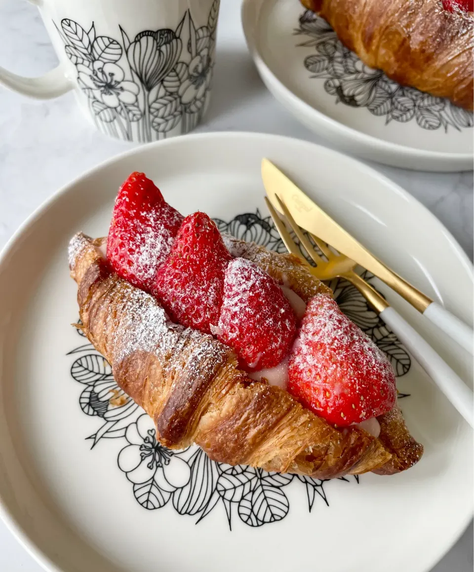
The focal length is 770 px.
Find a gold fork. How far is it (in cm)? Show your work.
Pixel: (322, 265)
Opposite edges: (265, 201), (387, 307)
Apparent span = √((387 - 265)² + (307 - 201)²) = 162 px
Physical span ≈ 6.6 cm
Depth = focal length × physical span / apparent span = 770 × 6.6 / 162 = 31.4 cm
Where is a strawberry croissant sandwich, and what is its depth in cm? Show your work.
Pixel: (234, 344)
Opposite edges: (80, 233), (406, 467)
Apparent span = √((406 - 80)² + (467 - 233)²) = 401 px
Physical span ≈ 13.6 cm
Depth = focal length × physical span / apparent span = 770 × 13.6 / 401 = 26.1 cm
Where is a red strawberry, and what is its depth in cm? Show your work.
Pixel: (338, 367)
Opposite edges: (306, 308), (368, 417)
Apparent span = √((368 - 306)² + (417 - 308)²) = 125 px
Physical span ≈ 4.2 cm
Depth = focal length × physical span / apparent span = 770 × 4.2 / 125 = 25.9 cm
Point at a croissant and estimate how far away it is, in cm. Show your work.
Pixel: (217, 384)
Opposite edges: (71, 276), (392, 473)
Apparent span = √((392 - 71)² + (473 - 276)²) = 377 px
Physical span ≈ 12.6 cm
Depth = focal length × physical span / apparent span = 770 × 12.6 / 377 = 25.7 cm
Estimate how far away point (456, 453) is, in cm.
27.4
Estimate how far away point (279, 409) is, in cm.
25.0
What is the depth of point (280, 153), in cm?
33.3
